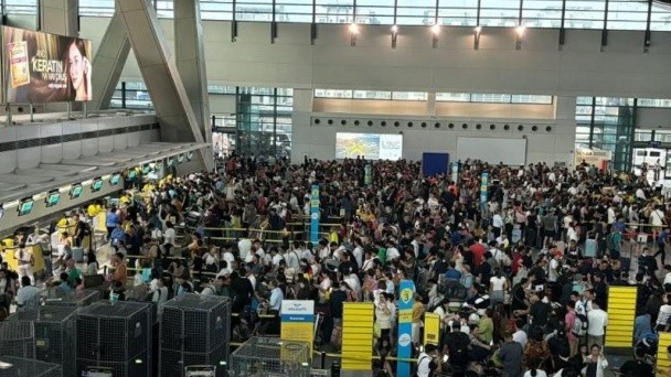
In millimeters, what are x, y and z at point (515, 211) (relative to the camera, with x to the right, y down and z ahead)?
(4852, 609, 21099)

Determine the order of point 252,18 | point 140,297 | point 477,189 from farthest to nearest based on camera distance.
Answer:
point 252,18, point 477,189, point 140,297

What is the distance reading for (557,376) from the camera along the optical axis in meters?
9.17

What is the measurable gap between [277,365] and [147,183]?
18810mm

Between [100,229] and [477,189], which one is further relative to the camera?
[477,189]

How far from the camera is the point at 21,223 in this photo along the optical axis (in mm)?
18217

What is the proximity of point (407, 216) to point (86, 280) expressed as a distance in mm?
9531

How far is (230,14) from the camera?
36737mm

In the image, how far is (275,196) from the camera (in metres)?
22.9

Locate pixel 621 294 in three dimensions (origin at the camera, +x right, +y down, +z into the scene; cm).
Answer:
(466, 173, 1279)

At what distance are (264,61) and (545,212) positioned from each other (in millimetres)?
19006

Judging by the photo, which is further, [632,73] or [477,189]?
[632,73]

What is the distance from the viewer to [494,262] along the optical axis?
1569 centimetres

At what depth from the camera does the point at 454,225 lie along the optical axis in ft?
64.2

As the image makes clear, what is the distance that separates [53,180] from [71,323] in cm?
648

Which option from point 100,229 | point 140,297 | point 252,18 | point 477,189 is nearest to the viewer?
point 140,297

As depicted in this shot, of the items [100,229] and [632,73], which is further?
[632,73]

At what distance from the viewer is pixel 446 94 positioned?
37553 millimetres

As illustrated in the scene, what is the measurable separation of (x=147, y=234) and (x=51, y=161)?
319 centimetres

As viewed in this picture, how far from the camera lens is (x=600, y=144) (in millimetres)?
37984

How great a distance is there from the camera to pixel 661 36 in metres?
35.9

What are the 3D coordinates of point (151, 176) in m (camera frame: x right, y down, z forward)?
(-6.57, -0.41, 27.80)

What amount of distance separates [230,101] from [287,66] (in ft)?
12.0
